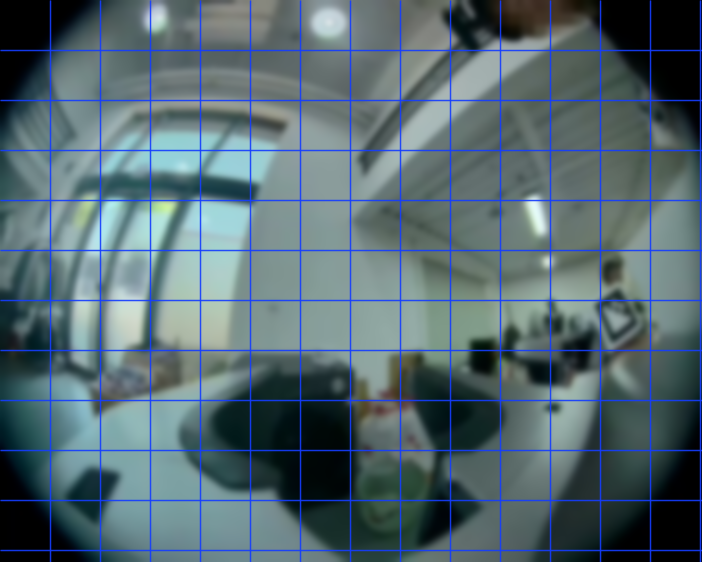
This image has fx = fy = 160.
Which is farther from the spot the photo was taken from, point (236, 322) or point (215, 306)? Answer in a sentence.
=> Ranking point (236, 322) and point (215, 306) by depth, the farther comes out as point (215, 306).
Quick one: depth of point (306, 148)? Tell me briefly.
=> Measured from the camera, point (306, 148) is 2.03 meters away.
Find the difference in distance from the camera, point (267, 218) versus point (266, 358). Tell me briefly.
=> The extra depth of point (267, 218) over point (266, 358) is 0.69 meters.
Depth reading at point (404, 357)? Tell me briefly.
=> By my estimate, point (404, 357) is 1.93 meters from the camera.
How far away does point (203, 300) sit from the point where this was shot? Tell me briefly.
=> In camera coordinates, point (203, 300) has a depth of 1.43 meters.
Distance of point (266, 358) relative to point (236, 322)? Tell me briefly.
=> Going straight from point (236, 322) to point (266, 358) covers 0.61 meters.
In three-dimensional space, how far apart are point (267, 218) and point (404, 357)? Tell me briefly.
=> The estimated distance from point (404, 357) to point (267, 218) is 2.26 meters.
